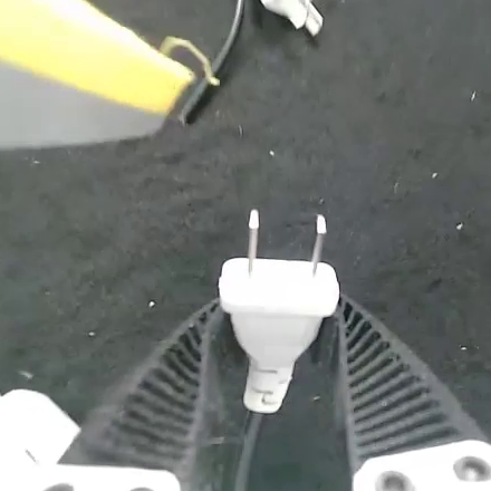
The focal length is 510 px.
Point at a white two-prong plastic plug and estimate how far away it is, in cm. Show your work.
Position in the image: (279, 287)
Edges: (231, 318), (338, 295)
Size in pixels = sqrt((338 - 231)^2 + (318 - 295)^2) = 109 px
Physical size ≈ 2.4 cm
Depth = focal length * physical size / size in pixels = 510 * 2.4 / 109 = 11.2 cm
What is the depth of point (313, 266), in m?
0.11
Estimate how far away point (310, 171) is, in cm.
18.6
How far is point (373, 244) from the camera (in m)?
0.18
